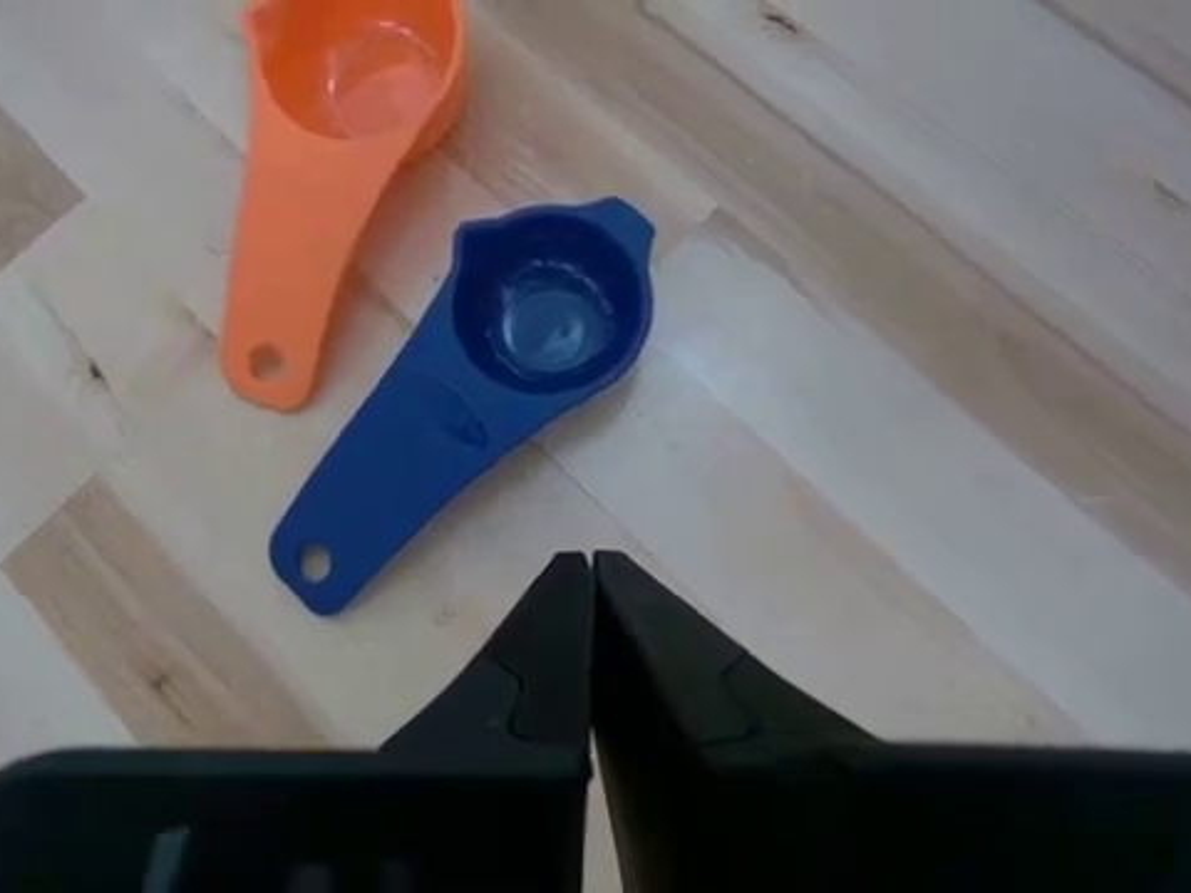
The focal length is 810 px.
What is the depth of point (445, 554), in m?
0.218
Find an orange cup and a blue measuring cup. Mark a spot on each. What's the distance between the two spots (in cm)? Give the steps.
Orange cup: at (358, 60), depth ≈ 22.3 cm
Blue measuring cup: at (529, 336), depth ≈ 22.5 cm
Offset across the image ≈ 9.0 cm
Depth offset = 22.5 - 22.3 = 0.2 cm
Total distance = √(offset across the image² + depth offset²) = √(9.0² + 0.2²) = 9.0 cm
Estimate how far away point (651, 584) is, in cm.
9.5
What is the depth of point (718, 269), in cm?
22.8
